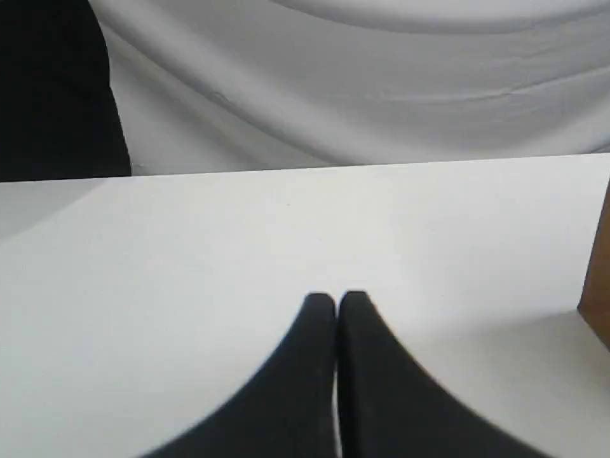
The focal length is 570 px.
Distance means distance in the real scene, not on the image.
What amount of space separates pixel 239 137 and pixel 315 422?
115.4 centimetres

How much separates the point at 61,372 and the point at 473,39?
1.144 metres

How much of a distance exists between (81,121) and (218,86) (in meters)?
0.416

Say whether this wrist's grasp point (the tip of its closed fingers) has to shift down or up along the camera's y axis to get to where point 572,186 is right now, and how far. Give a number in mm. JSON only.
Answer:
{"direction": "up", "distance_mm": 70}

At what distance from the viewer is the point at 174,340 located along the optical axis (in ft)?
1.484

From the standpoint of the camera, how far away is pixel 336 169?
0.717 metres

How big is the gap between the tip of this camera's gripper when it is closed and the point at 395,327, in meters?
0.330

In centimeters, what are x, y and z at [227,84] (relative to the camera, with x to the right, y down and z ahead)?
(-15.4, -28.6, 112.8)

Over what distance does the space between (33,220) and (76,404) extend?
304 mm

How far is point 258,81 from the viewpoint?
3.851 ft

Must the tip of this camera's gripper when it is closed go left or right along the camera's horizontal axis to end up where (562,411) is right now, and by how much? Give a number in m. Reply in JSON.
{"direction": "right", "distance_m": 0.155}

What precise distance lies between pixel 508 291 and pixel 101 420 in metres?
0.320

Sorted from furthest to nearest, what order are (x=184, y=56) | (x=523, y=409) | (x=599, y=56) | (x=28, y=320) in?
(x=599, y=56) > (x=184, y=56) > (x=28, y=320) > (x=523, y=409)

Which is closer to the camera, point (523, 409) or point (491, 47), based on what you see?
point (523, 409)

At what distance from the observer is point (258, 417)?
72 millimetres

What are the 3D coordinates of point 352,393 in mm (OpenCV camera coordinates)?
(7, 23, 80)

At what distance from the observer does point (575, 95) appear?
1.414m

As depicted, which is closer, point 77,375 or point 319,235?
point 77,375

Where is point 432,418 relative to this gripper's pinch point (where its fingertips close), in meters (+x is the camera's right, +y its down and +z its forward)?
(0.008, 0.001, -0.052)

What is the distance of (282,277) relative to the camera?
51.6 centimetres

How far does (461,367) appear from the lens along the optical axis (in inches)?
15.89

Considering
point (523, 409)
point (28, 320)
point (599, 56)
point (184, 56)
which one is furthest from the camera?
point (599, 56)

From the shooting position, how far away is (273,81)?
1.183 metres

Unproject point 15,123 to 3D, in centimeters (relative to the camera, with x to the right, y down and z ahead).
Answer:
(-34.4, -12.7, 69.7)

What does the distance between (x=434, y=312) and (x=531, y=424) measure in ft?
0.389

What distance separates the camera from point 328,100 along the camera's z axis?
124.5 centimetres

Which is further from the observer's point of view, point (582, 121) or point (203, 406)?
point (582, 121)
